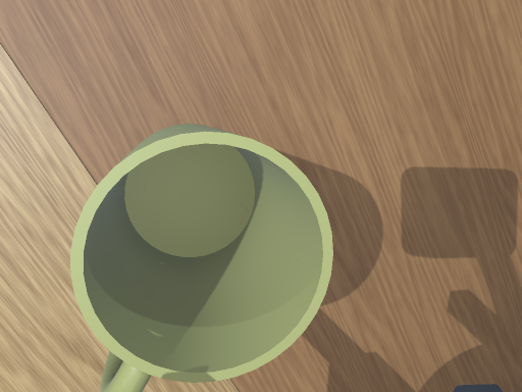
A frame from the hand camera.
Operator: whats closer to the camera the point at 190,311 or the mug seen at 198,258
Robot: Going with the point at 190,311.
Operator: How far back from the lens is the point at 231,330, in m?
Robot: The point at 231,330 sits about 0.142 meters away.
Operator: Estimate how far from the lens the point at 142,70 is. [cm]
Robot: Roughly 20.3 centimeters.
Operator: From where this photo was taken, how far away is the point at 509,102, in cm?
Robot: The depth is 24.5 centimeters.
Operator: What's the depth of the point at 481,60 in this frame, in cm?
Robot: Roughly 23.6 centimeters.
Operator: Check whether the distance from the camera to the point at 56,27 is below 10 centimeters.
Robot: No
